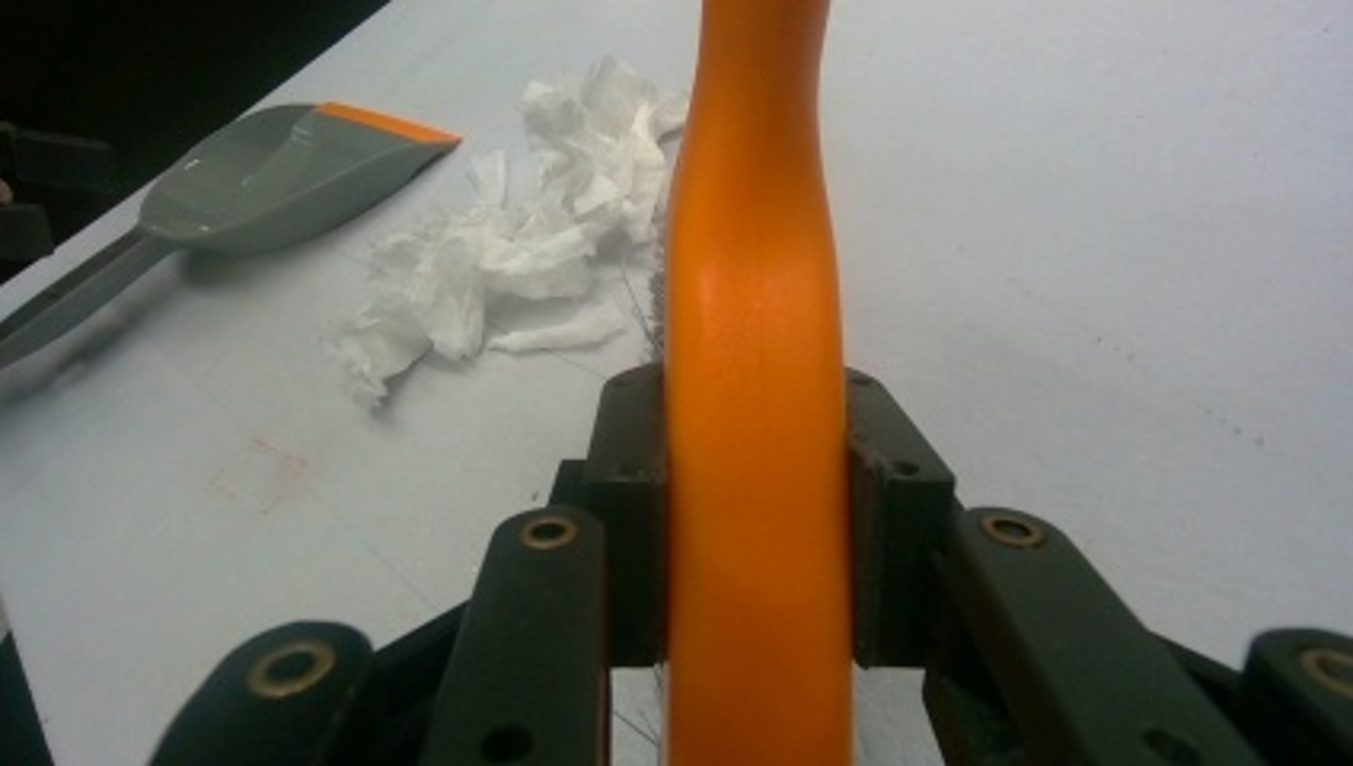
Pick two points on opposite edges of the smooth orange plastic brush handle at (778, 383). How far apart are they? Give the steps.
Physical span ≈ 2.1 cm
Edge pixels: (668, 383), (840, 383)
Apparent span = 840 − 668 = 172 px
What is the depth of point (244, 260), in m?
0.39
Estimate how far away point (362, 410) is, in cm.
27.8
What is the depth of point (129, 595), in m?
0.26
